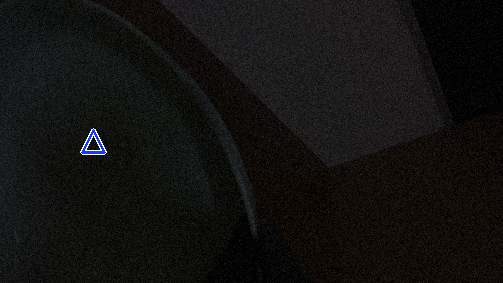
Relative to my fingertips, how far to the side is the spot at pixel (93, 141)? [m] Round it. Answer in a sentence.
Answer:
The side-to-side move that centers the gripper on the spot at pixel (93, 141) is 0.09 m to the left.
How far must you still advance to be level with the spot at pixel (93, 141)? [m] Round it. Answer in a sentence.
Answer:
For the fingertips to be even with the spot at pixel (93, 141), the arm must advance 0.05 m.
